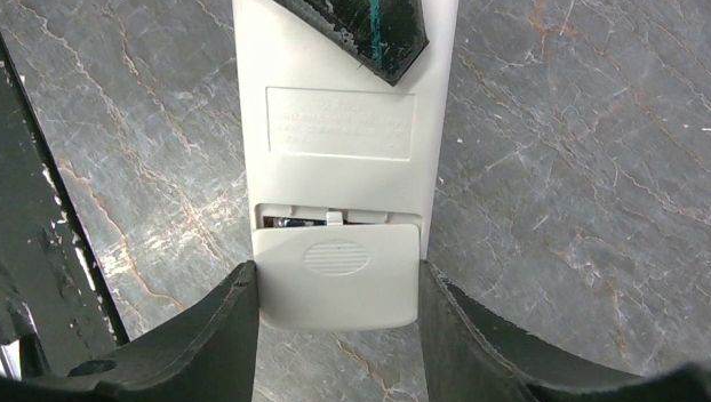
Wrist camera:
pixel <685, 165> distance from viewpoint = 11.5 inches
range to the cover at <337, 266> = 5.6 inches
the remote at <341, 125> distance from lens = 5.1 inches
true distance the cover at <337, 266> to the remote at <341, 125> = 1.6 inches
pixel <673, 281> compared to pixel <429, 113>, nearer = Pixel <429, 113>
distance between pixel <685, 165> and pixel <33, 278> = 15.0 inches
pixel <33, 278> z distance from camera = 10.7 inches
